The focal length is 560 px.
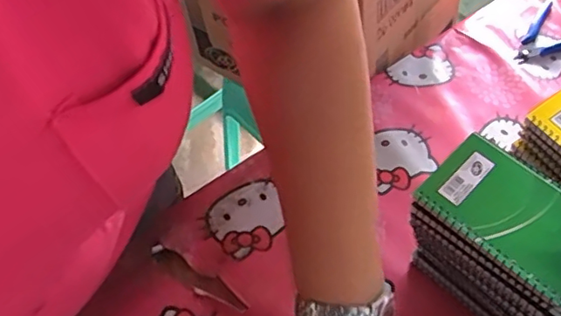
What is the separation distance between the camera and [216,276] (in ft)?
1.715

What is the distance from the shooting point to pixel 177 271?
0.528 m

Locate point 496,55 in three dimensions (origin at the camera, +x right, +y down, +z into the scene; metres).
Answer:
(0.264, -0.125, 0.640)

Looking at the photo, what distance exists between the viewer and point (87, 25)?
205 mm

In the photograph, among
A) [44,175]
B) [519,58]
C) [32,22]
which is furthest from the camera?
[519,58]

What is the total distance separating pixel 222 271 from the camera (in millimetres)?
525

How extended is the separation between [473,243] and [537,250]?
4.5cm

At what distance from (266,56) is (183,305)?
252 millimetres

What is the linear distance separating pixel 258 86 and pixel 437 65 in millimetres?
342

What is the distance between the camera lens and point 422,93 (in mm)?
621

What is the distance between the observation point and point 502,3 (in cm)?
69.7

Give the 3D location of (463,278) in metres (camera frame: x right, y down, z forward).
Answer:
(0.150, 0.097, 0.444)

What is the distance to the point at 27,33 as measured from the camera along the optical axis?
0.193 m

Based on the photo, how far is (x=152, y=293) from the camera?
515 mm

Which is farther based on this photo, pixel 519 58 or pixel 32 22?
pixel 519 58

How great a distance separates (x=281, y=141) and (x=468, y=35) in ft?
1.371

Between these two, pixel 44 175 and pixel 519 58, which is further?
pixel 519 58

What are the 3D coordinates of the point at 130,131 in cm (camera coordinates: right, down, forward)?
(-5.9, -1.2, 24.5)

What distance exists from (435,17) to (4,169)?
2.038 feet

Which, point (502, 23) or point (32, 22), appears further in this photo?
point (502, 23)

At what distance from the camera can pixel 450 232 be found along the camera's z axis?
0.404 m

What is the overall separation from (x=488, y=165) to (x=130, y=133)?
285 mm

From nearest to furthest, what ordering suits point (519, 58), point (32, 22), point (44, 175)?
point (32, 22) → point (44, 175) → point (519, 58)
